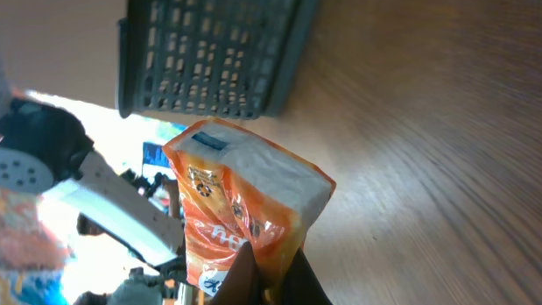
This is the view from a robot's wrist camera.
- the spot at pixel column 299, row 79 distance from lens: 18.9 in
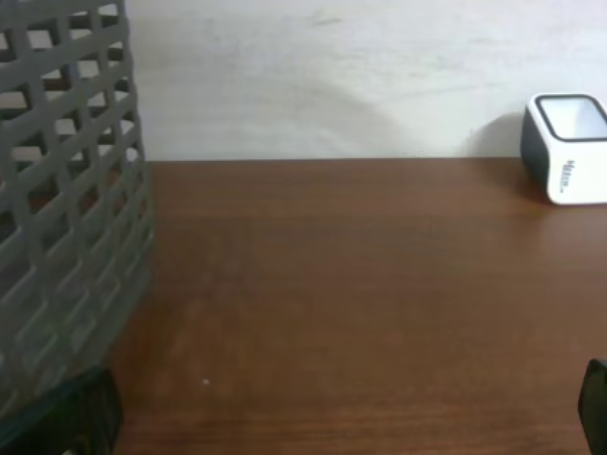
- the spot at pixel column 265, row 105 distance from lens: 23.8 in
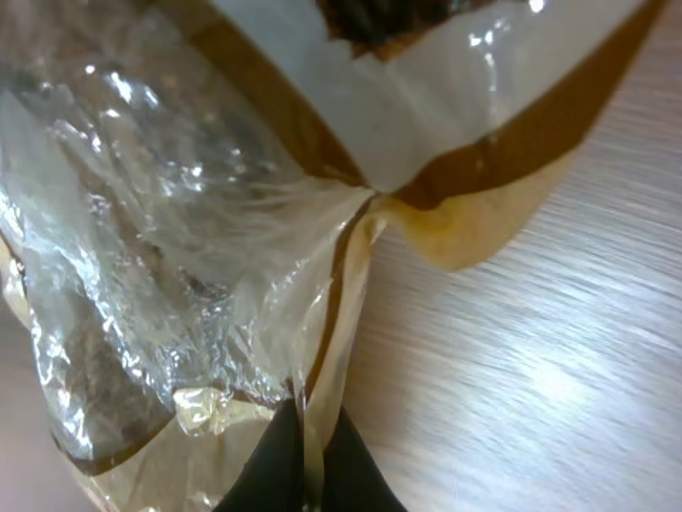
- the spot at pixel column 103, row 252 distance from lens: 4.5 in
